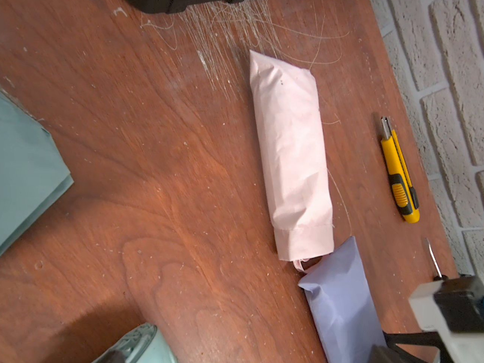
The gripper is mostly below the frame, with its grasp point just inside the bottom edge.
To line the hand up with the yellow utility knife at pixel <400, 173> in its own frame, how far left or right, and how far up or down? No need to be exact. 0.22 m to the right, 0.03 m down
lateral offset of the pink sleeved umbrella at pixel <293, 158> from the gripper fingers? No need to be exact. 0.04 m to the right
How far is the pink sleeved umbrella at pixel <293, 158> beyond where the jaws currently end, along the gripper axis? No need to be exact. About 0.16 m
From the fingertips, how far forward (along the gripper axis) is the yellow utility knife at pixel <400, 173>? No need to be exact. About 0.29 m
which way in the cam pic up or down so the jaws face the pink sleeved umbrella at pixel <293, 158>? Up
